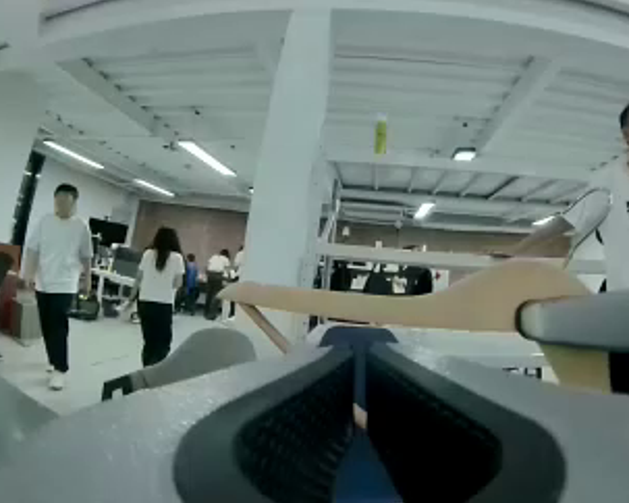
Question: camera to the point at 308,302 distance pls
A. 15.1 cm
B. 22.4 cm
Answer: B

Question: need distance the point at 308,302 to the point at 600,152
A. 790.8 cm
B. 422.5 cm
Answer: B

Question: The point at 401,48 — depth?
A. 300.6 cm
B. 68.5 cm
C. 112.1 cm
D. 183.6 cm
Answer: D

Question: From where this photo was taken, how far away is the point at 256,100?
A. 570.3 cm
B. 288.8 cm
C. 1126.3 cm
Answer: B

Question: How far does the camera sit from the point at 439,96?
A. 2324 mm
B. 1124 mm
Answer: A

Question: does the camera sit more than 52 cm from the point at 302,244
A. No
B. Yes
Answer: B

